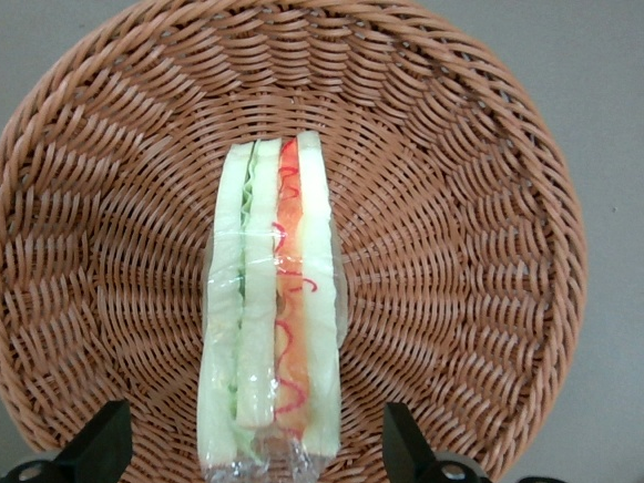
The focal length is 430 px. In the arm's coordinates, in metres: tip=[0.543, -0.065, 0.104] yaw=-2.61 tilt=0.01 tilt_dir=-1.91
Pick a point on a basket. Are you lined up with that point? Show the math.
Basket: at (466, 222)
Spot straight below the gripper: (260, 409)
Gap right in the picture ≈ 0.112 m
Gap up in the picture ≈ 0.066 m
Picture right, in the arm's axes = (cos(yaw), sin(yaw)) = (cos(-2.61), sin(-2.61)) = (-0.862, -0.507)
Picture up, in the arm's axes = (-sin(yaw), cos(yaw)) = (0.507, -0.862)
Move = gap right · picture right + gap up · picture up = 0.112 · (-0.862, -0.507) + 0.066 · (0.507, -0.862) = (-0.063, -0.114) m
Goal = tip + move = (0.543, -0.065) + (-0.063, -0.114) = (0.480, -0.179) m
Length of the move = √((-0.063)² + (-0.114)²) = 0.130 m
Lined up (within 0.02 m)? 0.130 ≥ 0.02, so no
